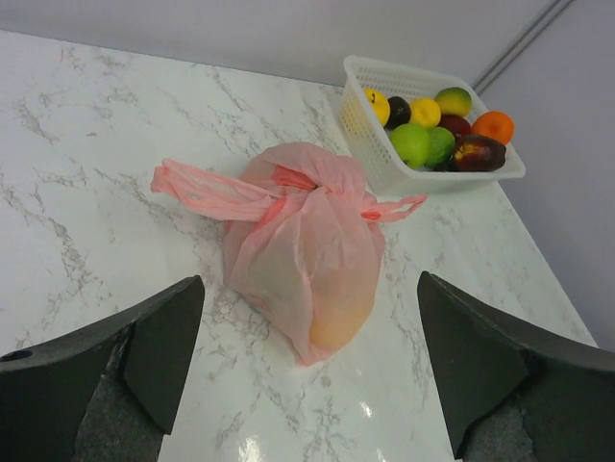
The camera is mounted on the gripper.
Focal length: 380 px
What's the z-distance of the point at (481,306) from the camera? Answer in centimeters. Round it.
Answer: 11cm
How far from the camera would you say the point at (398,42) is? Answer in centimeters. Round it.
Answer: 76cm
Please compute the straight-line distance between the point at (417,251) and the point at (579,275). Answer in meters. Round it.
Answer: 0.43m
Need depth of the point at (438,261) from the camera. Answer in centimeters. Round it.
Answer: 64cm
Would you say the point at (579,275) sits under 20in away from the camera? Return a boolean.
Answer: False
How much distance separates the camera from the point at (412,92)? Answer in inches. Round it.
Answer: 30in
